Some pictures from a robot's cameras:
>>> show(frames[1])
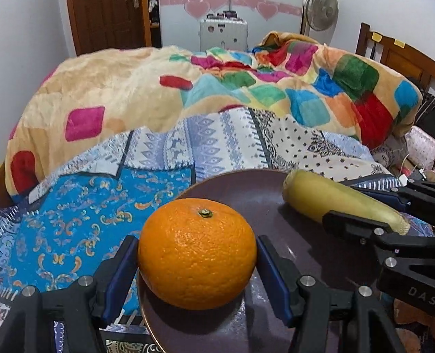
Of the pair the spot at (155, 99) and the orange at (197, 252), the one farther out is the spot at (155, 99).
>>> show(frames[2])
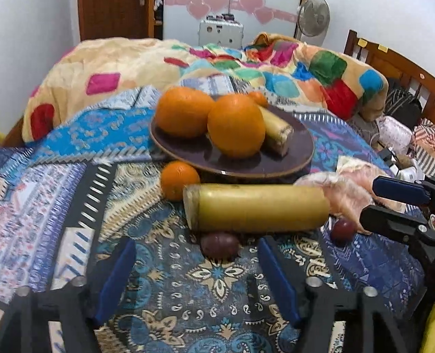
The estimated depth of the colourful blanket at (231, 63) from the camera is 26 in.
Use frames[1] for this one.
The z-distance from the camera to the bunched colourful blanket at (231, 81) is 21 in.
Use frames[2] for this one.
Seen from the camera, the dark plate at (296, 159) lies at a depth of 8 in.
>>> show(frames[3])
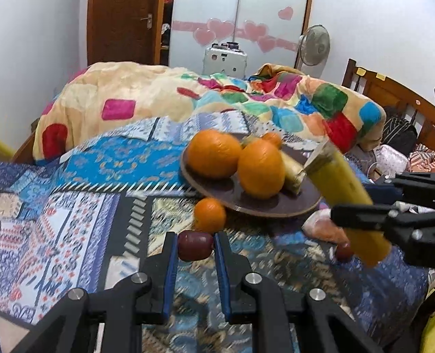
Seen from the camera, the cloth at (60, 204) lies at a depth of 8 in.
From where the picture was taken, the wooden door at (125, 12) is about 68 in away.
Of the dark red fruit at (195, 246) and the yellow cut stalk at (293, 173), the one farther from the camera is the yellow cut stalk.
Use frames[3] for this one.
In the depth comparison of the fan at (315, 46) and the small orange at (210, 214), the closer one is the small orange.
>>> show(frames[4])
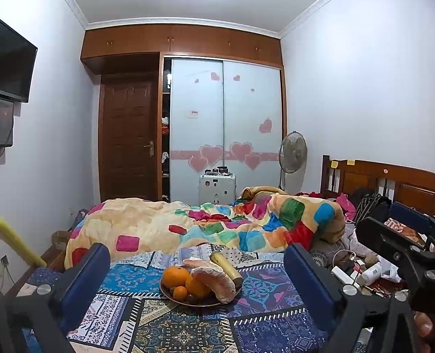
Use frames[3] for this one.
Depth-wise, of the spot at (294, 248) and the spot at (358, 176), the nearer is the spot at (294, 248).
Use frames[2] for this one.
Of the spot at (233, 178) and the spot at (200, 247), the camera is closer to the spot at (200, 247).
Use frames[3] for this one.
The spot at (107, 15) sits 67 in from the camera.
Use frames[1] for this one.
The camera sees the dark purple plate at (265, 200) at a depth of 8 in.
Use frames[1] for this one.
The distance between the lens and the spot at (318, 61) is 24 in.
